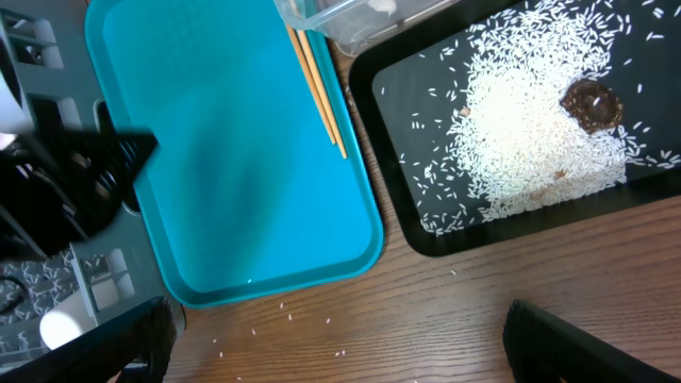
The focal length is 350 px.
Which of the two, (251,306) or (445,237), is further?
(251,306)

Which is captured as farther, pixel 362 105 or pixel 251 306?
pixel 251 306

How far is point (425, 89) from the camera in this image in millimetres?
313

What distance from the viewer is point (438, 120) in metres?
0.312

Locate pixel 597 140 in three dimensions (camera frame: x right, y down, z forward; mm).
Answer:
(205, -39, 270)

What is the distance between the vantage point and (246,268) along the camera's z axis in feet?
1.354

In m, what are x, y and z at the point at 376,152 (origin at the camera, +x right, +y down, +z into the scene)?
(0.036, -0.035, 0.326)

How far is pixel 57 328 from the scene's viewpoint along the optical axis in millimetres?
380

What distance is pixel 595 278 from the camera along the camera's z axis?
0.287m

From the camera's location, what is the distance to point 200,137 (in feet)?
1.351

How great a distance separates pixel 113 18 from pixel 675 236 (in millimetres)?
625

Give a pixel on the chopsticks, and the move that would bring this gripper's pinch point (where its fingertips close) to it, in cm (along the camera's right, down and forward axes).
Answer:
[317, 90], offset (-1.9, -13.3, 24.7)

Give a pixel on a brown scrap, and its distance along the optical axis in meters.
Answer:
(593, 103), 0.254 meters

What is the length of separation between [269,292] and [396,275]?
14.7 centimetres

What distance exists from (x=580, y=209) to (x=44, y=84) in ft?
1.799

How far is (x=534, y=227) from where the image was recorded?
0.284m

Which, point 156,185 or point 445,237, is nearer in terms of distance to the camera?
point 445,237

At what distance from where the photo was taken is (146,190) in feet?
1.459

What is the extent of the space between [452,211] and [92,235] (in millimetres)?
276
